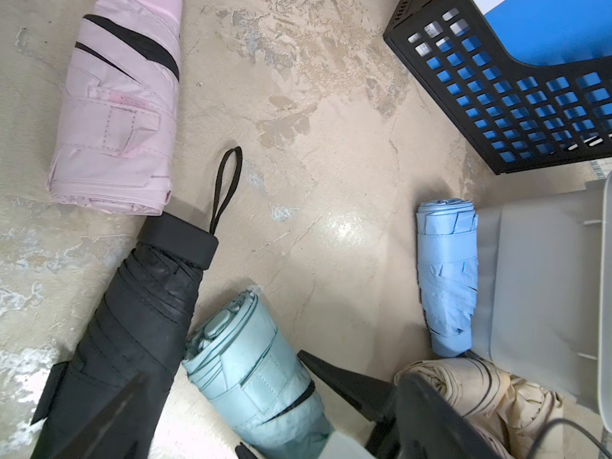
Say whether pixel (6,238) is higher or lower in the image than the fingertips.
Higher.
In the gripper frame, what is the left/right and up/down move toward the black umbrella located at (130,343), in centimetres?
9.1 cm left; 6.3 cm down.
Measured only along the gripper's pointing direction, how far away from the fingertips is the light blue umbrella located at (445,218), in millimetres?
About 231 mm.
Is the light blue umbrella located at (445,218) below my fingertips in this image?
No.
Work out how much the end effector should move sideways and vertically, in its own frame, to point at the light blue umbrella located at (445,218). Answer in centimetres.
17.5 cm right; 6.6 cm down.
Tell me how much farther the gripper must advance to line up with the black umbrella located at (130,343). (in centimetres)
About 7.3 cm.
